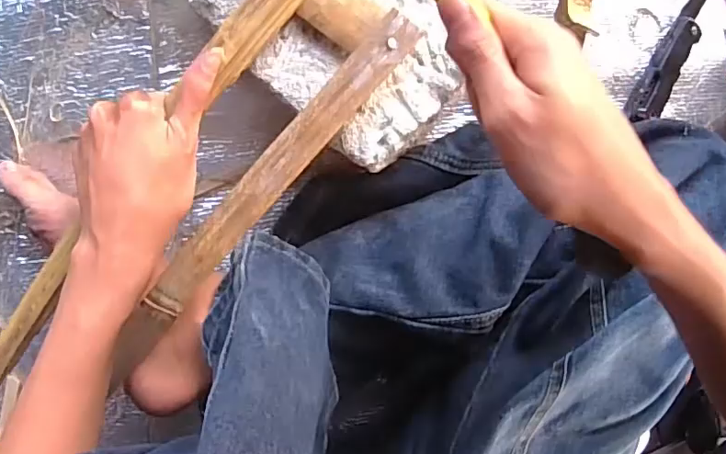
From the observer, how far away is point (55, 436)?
29.8cm

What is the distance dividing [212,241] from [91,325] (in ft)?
0.32

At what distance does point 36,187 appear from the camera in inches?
14.87

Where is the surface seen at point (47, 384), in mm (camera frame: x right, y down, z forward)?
(-187, 99, 293)

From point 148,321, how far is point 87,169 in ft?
0.38

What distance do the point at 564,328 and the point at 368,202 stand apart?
0.18m

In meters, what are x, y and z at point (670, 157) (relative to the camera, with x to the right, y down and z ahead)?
(0.221, -0.046, 0.359)

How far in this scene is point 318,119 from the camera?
34.9 centimetres

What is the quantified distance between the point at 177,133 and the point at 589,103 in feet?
0.77

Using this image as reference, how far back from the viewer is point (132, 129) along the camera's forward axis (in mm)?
310

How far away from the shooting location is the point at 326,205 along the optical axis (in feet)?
1.40

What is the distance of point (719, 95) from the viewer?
1.591 feet

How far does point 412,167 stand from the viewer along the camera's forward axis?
41.5cm

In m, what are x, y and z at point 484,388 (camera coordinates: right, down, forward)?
(0.087, 0.115, 0.386)

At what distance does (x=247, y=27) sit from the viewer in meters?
0.34

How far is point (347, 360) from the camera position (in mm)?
446
